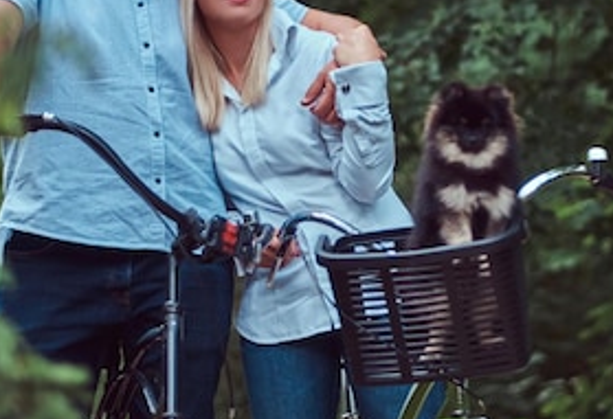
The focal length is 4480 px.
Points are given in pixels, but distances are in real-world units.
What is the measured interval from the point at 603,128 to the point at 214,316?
427 inches

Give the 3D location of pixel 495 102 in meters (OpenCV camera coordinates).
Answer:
(0.38, -0.22, 9.09)

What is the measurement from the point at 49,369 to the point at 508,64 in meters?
13.9

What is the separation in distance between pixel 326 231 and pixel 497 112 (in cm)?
105

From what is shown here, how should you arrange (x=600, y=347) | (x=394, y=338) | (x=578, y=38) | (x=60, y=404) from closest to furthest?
1. (x=60, y=404)
2. (x=394, y=338)
3. (x=578, y=38)
4. (x=600, y=347)

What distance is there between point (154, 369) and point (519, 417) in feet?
58.4

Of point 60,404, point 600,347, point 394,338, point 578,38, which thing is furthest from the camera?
point 600,347

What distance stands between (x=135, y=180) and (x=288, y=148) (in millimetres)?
1135

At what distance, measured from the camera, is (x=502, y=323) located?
894 cm

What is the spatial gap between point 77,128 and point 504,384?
59.1ft

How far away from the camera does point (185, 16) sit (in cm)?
977

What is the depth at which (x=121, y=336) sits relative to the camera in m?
9.54

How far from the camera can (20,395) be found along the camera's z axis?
499 cm

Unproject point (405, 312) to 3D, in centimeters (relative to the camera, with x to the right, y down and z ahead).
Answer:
(20, 21, 893)

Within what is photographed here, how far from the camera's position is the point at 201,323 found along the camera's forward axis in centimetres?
961

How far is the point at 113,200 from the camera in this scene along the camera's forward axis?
937 cm

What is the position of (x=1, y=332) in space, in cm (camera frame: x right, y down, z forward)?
(-34, 14, 498)

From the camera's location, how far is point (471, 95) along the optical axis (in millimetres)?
9086

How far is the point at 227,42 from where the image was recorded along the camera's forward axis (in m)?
10.0

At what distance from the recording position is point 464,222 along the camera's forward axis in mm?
8966

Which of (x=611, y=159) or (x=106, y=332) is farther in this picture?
(x=611, y=159)

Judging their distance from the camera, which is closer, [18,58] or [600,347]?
[18,58]

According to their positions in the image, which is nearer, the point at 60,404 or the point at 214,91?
the point at 60,404
